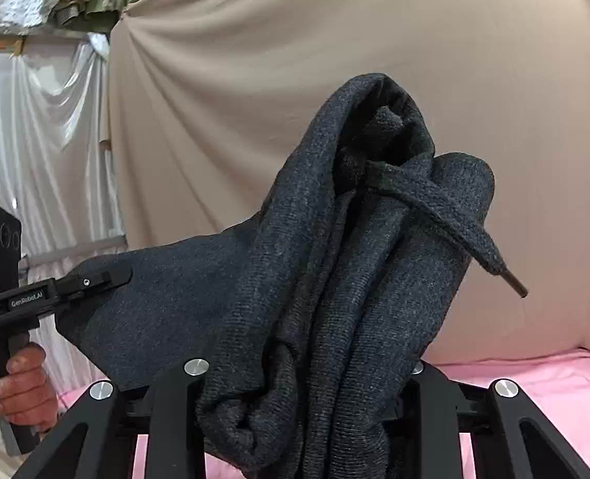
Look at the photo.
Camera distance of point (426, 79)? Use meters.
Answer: 0.383 m
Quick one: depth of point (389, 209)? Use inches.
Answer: 3.6 in
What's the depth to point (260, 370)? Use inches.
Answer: 3.0 in
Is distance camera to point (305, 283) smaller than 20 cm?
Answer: yes
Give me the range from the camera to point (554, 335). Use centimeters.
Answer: 43.1 cm
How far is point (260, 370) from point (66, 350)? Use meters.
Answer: 1.163 m
